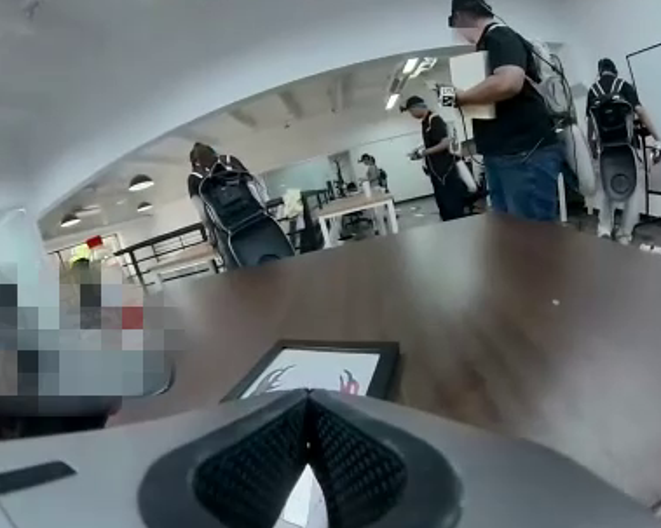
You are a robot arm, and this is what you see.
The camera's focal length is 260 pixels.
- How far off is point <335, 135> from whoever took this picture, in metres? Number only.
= 4.930
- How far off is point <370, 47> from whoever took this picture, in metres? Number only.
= 2.189
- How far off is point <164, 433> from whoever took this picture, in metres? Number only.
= 0.058
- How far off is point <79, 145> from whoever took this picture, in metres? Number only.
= 2.417
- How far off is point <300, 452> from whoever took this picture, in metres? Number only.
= 0.093
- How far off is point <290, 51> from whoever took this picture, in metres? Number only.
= 2.200
